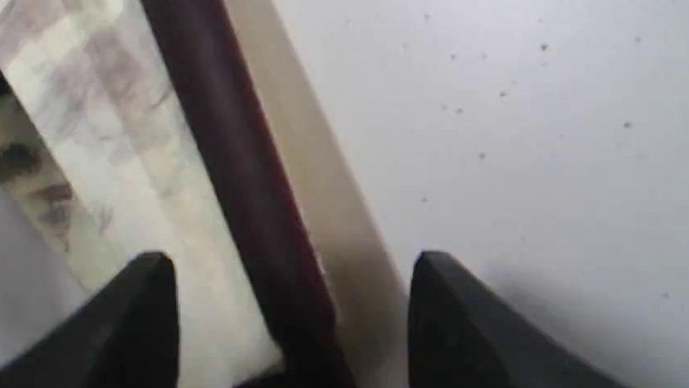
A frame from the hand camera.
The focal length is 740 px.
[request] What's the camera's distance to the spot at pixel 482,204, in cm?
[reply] ~13.1cm.
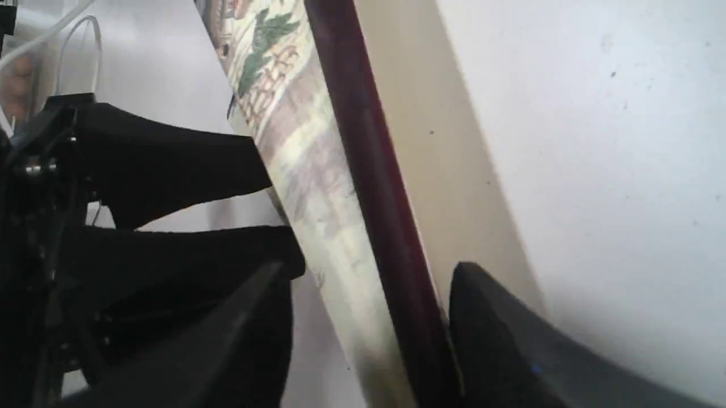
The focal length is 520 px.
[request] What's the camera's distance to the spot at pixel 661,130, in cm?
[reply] ~11.1cm.
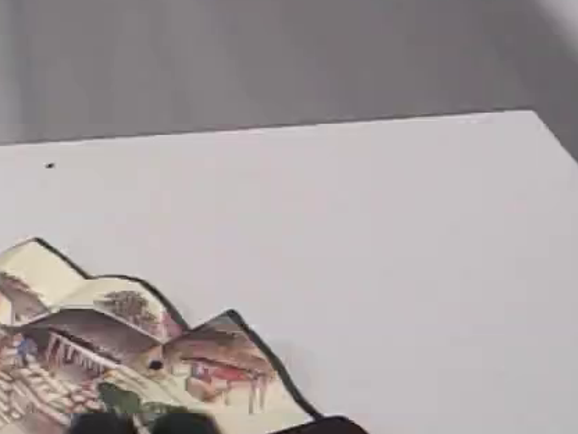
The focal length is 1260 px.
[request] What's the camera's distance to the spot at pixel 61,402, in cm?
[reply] ~45.2cm.
